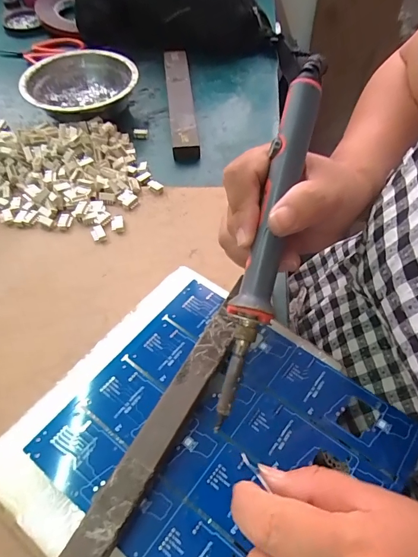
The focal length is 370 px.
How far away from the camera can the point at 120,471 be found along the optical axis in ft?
0.654

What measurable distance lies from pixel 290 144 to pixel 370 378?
0.175m

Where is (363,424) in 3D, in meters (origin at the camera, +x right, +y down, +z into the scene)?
(0.116, 0.110, 0.263)

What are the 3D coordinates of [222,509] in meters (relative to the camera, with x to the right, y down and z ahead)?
(0.008, 0.132, 0.200)

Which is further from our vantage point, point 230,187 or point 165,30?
point 165,30

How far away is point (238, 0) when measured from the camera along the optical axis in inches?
20.61

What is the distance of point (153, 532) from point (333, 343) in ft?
0.626

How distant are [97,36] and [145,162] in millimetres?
238

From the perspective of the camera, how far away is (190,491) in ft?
0.674

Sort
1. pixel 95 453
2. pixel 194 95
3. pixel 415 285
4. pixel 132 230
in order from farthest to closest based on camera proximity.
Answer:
pixel 194 95, pixel 132 230, pixel 95 453, pixel 415 285

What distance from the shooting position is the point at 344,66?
78.4cm

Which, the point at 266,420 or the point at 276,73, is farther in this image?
the point at 276,73

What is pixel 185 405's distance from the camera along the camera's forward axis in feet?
0.728

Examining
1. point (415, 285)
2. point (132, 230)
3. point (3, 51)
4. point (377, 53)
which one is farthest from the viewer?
point (377, 53)

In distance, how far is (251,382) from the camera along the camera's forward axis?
244 millimetres

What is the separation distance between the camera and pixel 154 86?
512 millimetres

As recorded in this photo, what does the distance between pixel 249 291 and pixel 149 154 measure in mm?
283

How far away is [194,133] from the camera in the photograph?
1.422 ft

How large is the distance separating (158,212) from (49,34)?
0.386 metres

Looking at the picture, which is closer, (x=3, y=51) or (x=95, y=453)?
(x=95, y=453)

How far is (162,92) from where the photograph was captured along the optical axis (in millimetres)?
505

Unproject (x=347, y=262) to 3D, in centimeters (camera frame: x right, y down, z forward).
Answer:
(11.8, -1.2, 31.1)

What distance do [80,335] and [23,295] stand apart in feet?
0.211
